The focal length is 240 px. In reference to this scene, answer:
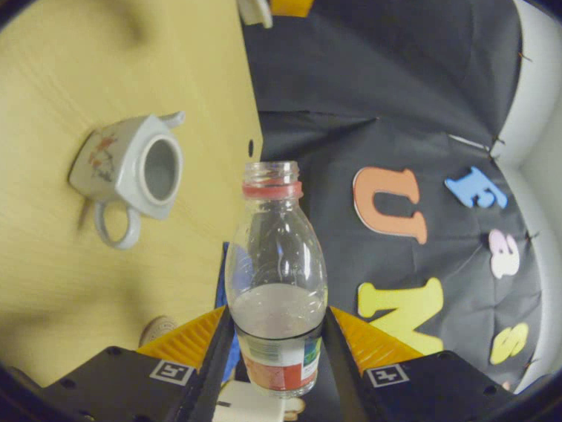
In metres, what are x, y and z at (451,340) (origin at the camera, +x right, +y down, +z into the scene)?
(0.587, 0.516, 0.542)

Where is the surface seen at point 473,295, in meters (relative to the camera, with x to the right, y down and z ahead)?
(0.747, 0.380, 0.641)

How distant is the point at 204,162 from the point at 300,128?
710 mm

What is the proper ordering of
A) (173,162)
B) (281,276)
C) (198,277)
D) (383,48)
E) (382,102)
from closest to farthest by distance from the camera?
(281,276) < (173,162) < (198,277) < (383,48) < (382,102)

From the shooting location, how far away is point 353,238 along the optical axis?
2.412ft

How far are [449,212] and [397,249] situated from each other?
0.38m

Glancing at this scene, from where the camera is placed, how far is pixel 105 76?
0.15 m

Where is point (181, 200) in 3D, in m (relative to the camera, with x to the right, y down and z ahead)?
(-0.158, -0.017, 0.355)

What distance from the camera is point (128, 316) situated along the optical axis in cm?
19.2

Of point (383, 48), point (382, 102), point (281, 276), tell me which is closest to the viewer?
point (281, 276)

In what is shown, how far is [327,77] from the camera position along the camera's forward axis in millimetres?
874

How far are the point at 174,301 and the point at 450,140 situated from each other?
1576 millimetres

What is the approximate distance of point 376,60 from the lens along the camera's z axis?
0.78m

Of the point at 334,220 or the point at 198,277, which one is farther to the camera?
the point at 334,220

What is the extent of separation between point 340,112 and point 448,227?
78.7cm

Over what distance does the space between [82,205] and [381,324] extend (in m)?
0.74

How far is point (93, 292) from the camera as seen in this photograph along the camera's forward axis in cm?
15.2

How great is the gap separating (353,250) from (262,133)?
0.68 m

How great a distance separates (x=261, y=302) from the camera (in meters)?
0.12

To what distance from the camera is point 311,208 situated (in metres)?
0.78

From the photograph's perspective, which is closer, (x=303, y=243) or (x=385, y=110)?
(x=303, y=243)

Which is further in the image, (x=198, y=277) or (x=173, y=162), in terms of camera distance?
(x=198, y=277)

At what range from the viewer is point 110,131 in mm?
131
